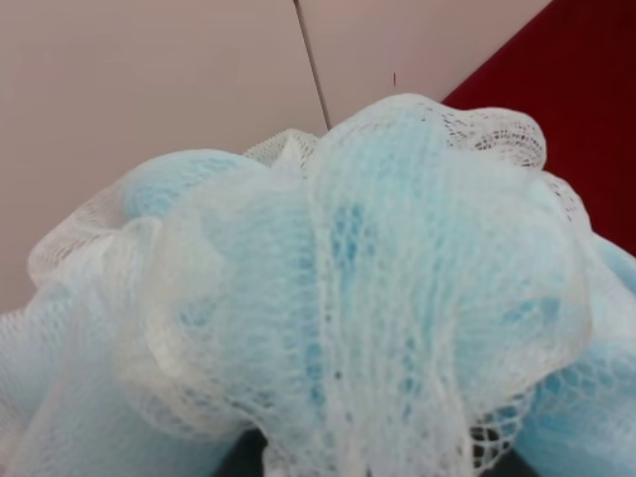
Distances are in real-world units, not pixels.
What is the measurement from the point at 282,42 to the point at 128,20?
72mm

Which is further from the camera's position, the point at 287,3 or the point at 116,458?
the point at 287,3

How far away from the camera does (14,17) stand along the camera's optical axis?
241 mm

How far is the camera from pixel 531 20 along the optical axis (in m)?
0.46

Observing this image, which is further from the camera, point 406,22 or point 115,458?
point 406,22

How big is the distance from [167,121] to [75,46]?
50 mm

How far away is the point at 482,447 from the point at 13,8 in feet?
0.69

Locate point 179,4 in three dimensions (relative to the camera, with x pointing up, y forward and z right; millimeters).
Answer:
(83, 277, -49)

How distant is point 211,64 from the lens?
0.984ft

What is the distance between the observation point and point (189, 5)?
0.921ft

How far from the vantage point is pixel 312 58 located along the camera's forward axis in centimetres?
33.7

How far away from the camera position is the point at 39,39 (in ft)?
0.82

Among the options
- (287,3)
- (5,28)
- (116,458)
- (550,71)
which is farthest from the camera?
(550,71)

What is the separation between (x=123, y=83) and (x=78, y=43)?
0.02 meters

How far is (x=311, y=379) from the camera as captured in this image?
0.08 metres

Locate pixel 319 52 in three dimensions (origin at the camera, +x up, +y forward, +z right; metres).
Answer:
(0.081, 0.338, 0.001)

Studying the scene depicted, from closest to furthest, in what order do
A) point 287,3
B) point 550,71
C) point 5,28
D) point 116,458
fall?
point 116,458, point 5,28, point 287,3, point 550,71

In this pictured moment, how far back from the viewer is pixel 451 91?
0.43m

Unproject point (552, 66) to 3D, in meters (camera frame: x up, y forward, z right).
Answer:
(0.098, 0.436, 0.133)

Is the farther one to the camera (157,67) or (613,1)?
(613,1)

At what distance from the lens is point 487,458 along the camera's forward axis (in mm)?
85

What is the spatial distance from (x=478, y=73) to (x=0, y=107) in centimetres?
27.3

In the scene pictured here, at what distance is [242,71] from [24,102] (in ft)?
0.29
